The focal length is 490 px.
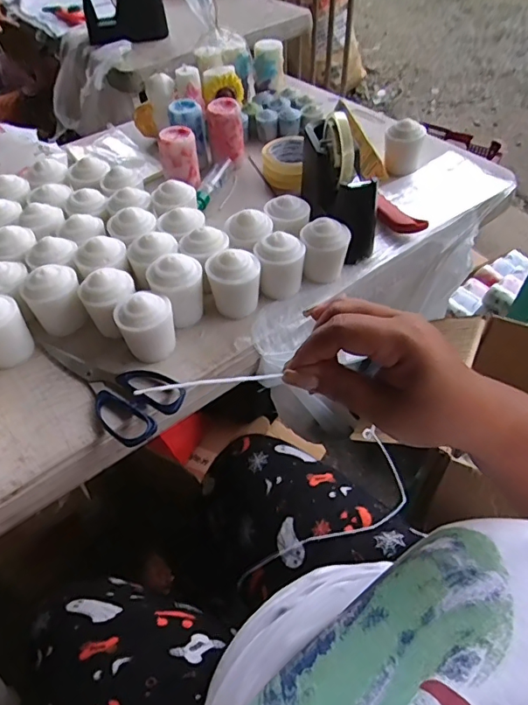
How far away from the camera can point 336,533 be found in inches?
19.85

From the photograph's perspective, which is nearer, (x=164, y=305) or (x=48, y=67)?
(x=164, y=305)

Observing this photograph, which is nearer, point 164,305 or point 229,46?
point 164,305

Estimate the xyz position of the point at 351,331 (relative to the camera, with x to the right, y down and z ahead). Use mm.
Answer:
(46, -11, 257)

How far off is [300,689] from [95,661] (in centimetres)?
34.2

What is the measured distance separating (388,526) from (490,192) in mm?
505

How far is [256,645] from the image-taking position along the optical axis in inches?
13.71

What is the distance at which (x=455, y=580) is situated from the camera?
241 millimetres

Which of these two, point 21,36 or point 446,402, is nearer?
point 446,402

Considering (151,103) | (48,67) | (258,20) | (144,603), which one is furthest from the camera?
(48,67)

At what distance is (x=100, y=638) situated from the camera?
0.498 meters

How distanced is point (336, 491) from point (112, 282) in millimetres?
337

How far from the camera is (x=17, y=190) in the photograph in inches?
26.07

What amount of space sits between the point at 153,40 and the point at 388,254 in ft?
3.204

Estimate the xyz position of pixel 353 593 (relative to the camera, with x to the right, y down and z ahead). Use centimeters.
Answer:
(6.2, 16.6, 33.4)

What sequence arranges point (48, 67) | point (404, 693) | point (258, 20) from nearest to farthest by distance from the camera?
point (404, 693) → point (258, 20) → point (48, 67)

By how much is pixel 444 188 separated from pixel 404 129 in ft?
0.376

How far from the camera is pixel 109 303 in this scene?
50.1 centimetres

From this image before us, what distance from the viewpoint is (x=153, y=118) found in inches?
32.28

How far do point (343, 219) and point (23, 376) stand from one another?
1.298 feet

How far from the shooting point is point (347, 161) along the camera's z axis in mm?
579

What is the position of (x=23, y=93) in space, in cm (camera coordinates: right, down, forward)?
(-65.8, -70.8, 132.7)

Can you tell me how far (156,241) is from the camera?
54.7 centimetres
